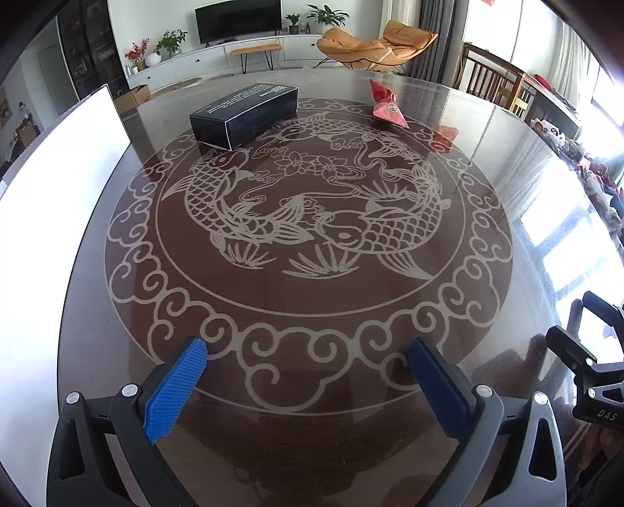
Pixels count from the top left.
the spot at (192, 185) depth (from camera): 17 centimeters
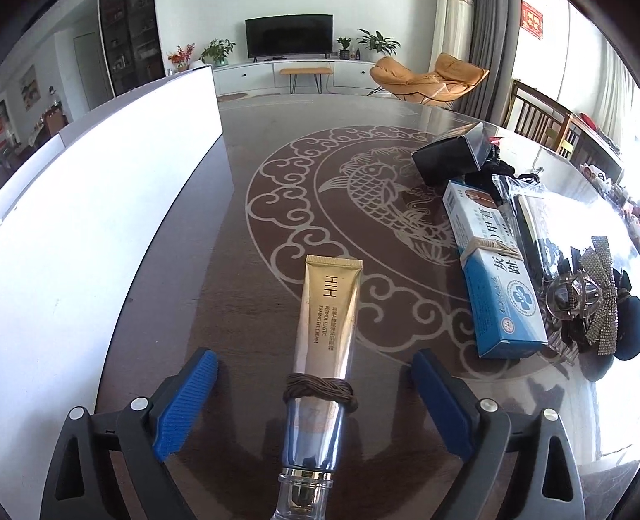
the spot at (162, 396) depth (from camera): 7 centimeters
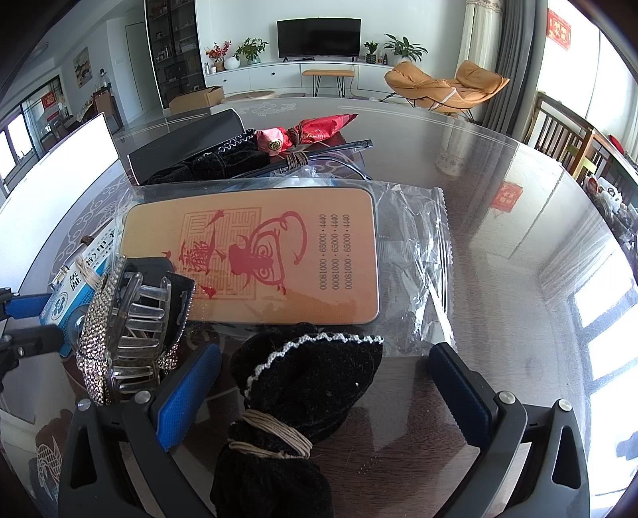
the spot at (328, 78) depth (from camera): 186 centimeters
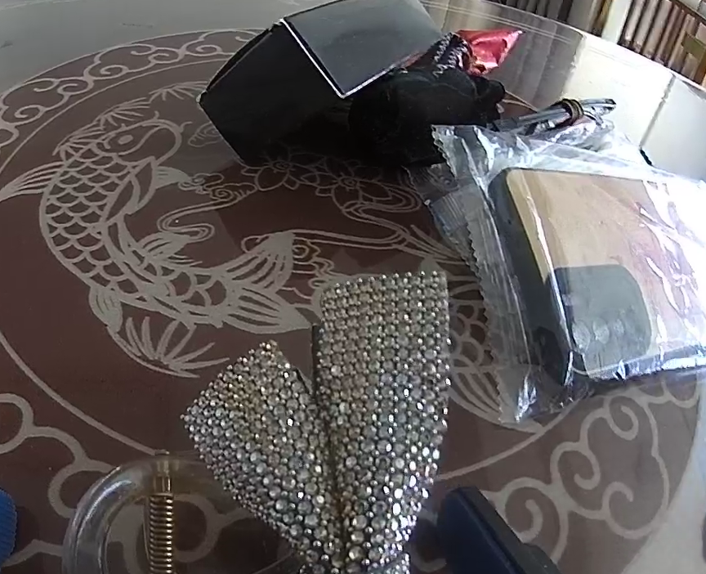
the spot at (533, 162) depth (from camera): 18 centimeters
